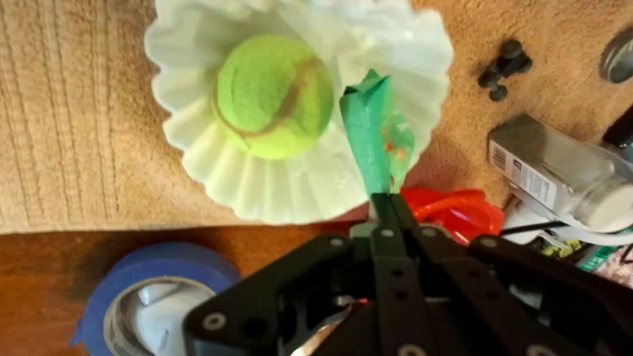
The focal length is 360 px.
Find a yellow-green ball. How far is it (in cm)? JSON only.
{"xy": [274, 99], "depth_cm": 16.6}
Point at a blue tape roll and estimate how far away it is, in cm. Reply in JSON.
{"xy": [163, 267], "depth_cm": 23.8}
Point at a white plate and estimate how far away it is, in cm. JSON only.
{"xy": [276, 193], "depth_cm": 22.2}
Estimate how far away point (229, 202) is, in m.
0.198
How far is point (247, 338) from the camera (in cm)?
8.7
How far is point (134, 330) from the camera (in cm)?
25.6
